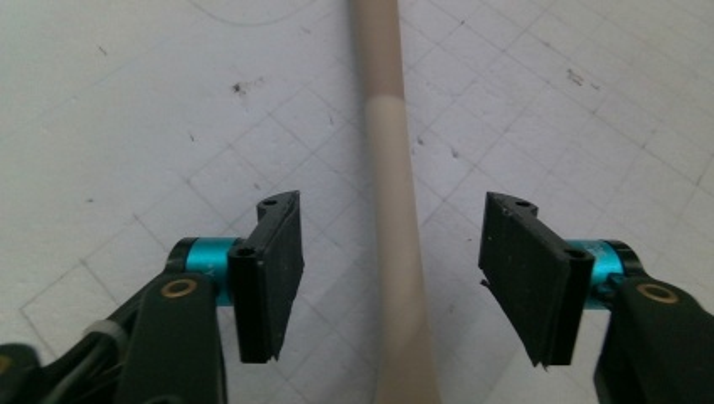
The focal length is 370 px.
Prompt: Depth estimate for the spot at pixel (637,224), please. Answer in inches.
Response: 5.4

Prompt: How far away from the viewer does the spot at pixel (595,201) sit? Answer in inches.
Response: 5.4

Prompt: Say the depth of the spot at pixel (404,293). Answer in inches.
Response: 4.6

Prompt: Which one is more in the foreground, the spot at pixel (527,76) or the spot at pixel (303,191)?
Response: spot at pixel (303,191)

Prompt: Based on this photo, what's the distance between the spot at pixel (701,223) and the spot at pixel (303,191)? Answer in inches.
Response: 6.0

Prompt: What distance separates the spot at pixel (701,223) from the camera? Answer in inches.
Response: 5.5

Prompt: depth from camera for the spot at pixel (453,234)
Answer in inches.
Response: 5.0

